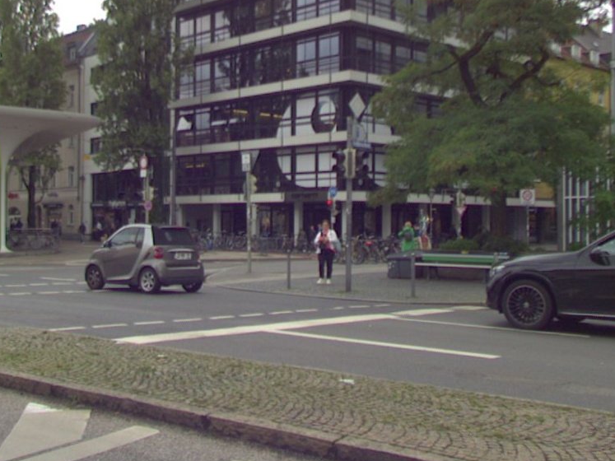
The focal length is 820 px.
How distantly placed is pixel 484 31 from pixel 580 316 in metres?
10.6

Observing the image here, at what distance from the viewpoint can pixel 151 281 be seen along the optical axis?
17.8 meters

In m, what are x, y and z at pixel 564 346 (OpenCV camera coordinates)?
(3.06, 1.36, 10.49)

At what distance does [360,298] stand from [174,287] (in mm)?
3986

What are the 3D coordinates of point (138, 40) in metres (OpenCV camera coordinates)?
(-11.59, -12.59, 54.78)

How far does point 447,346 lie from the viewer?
1044 centimetres

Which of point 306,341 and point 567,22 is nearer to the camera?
point 306,341

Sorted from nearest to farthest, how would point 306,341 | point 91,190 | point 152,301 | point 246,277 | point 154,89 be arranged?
1. point 306,341
2. point 152,301
3. point 246,277
4. point 154,89
5. point 91,190

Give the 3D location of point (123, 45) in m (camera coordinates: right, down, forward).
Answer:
(-12.47, -12.15, 54.19)

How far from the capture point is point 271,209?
202ft

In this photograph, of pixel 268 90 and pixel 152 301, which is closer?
pixel 152 301

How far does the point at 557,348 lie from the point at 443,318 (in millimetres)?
3634

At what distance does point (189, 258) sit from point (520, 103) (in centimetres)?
965

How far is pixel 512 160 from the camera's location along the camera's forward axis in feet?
66.1

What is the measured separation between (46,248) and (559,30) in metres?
32.8

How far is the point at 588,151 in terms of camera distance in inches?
896

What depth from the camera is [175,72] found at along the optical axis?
63520mm

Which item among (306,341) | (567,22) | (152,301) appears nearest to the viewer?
(306,341)

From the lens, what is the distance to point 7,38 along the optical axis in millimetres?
68379

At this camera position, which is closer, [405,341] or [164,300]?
[405,341]

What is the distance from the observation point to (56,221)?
7654 centimetres

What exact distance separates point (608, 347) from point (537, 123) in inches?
436

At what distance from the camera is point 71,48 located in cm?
7427
